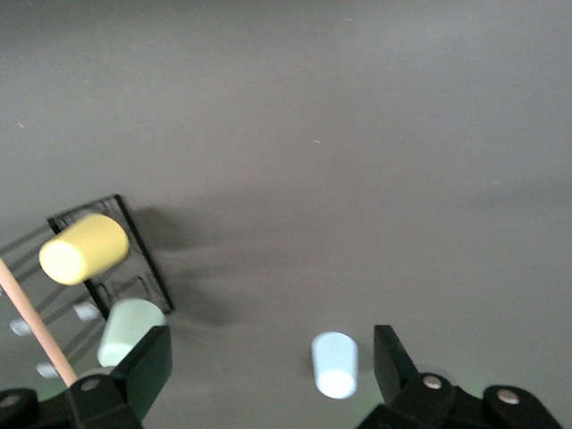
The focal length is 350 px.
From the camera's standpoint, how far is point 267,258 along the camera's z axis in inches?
22.40

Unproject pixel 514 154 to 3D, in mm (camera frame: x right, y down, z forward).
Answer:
(318, -87, 482)

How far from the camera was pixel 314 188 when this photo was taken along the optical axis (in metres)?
0.520

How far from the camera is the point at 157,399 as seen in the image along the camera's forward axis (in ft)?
2.309

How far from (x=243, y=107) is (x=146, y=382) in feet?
1.373

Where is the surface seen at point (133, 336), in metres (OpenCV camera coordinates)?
(-0.210, 0.164, 0.467)

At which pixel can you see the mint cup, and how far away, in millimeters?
[130,331], 476 millimeters

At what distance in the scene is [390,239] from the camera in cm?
54.2

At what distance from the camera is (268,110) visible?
484 mm

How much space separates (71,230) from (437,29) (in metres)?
0.543

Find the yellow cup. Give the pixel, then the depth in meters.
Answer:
(82, 248), 0.438 meters

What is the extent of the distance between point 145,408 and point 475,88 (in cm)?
50.8

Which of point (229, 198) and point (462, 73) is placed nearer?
point (462, 73)

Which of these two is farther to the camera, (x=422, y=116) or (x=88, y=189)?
(x=88, y=189)

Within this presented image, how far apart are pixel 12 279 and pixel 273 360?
430mm

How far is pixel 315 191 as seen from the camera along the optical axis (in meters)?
0.522

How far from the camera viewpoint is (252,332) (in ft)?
2.052

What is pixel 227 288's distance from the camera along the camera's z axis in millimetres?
595

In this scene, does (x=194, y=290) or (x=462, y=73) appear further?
(x=194, y=290)

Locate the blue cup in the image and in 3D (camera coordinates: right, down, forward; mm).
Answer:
(336,363), at (77, 238, 555)
